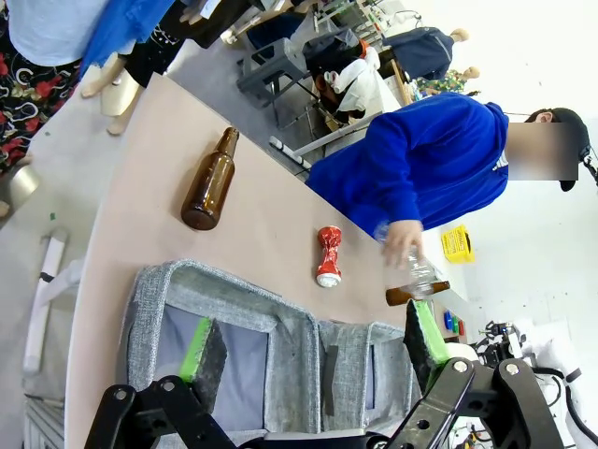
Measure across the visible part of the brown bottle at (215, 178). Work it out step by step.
True size ≈ 5.0 cm
Opposite edges: (197, 173), (229, 183)
Apparent size = sqrt((229 - 197)^2 + (183 - 173)^2) = 34 px
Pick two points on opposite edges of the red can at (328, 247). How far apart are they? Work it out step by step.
True size ≈ 13.0 cm
Opposite edges: (328, 287), (329, 226)
Apparent size = sqrt((329 - 328)^2 + (287 - 226)^2) = 61 px
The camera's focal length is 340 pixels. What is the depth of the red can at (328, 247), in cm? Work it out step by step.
Depth = focal length * true size / apparent size = 340 * 13.0 / 61 = 72.5 cm
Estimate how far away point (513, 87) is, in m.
3.45
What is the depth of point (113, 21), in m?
0.31
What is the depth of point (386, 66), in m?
3.20
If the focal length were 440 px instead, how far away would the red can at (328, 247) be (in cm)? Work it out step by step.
Depth = focal length * true size / apparent size = 440 * 13.0 / 61 = 93.8 cm
